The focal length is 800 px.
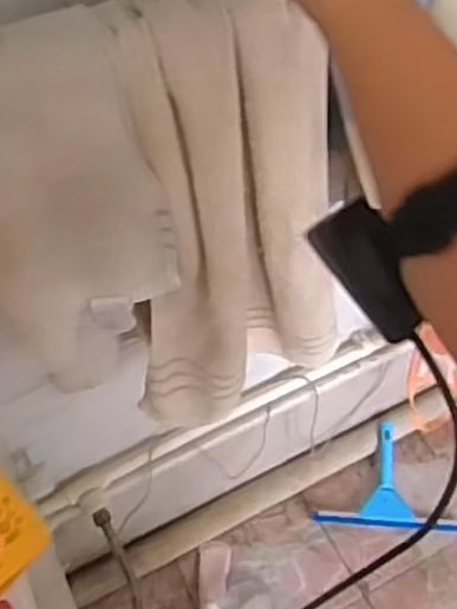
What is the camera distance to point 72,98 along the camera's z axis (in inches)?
18.82

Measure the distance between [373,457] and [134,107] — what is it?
3.394 ft

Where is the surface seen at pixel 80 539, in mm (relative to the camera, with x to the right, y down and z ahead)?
(-221, 350, 1223)

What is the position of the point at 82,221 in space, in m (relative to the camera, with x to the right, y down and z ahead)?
(-0.102, -0.058, 0.549)

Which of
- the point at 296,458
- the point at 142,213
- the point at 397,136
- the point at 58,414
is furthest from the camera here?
the point at 296,458

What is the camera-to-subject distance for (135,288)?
632 mm

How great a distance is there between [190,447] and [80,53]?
29.92 inches

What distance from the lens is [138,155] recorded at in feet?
1.75

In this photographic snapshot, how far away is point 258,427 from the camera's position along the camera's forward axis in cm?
122.1

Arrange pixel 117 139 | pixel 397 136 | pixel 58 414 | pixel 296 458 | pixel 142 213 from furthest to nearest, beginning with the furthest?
pixel 296 458, pixel 58 414, pixel 142 213, pixel 117 139, pixel 397 136

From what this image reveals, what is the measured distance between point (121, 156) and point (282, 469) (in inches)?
37.68

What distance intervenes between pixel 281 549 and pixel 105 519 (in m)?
0.42

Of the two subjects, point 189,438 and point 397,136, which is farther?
point 189,438

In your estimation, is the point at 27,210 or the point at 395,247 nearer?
the point at 395,247

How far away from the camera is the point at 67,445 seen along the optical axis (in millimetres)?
1066

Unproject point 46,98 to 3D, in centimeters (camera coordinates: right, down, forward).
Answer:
(-10.9, -12.3, 46.7)

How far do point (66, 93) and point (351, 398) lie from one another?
0.98 m

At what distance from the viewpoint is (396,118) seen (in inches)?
13.16

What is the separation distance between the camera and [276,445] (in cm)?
136.0

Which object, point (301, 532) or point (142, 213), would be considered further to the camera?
point (301, 532)

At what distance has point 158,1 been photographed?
0.49 meters

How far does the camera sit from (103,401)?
1.07m

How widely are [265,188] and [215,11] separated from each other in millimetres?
168
